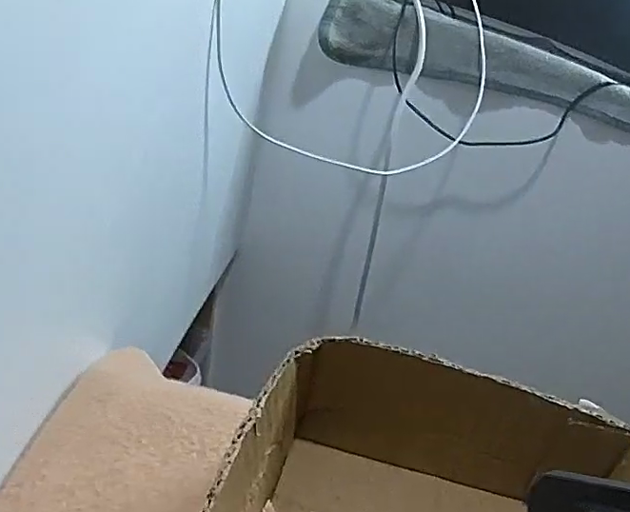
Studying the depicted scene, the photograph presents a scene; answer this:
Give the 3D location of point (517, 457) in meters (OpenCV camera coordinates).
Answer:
(0.095, 0.091, 0.250)

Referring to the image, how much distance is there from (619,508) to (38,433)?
256 mm

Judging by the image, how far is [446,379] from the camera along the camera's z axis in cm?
24.6

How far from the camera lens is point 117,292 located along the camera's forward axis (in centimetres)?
35.0

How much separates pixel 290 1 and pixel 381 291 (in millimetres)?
359

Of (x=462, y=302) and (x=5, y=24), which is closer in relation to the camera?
(x=5, y=24)

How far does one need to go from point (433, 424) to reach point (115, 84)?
228mm

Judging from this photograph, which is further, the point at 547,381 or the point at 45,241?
the point at 547,381

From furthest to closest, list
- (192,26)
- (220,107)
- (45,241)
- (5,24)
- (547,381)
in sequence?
(547,381) > (220,107) > (192,26) > (45,241) > (5,24)

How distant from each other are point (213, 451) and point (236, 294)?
48.8 centimetres

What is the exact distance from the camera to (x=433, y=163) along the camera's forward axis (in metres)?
0.639

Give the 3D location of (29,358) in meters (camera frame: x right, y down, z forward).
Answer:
(-0.133, 0.041, 0.247)

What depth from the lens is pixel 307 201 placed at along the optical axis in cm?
68.2

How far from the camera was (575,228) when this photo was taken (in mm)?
636

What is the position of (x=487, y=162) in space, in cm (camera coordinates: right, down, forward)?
(18.7, -11.0, 62.7)

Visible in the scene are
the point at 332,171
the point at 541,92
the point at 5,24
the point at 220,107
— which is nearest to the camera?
the point at 5,24

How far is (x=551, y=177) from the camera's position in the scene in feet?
2.032

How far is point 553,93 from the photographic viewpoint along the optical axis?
1.904 ft

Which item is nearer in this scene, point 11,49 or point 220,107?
point 11,49

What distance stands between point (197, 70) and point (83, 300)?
18.4 cm

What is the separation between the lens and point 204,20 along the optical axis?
37.4 centimetres

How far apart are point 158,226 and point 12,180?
0.192 metres

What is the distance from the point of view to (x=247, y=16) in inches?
18.53
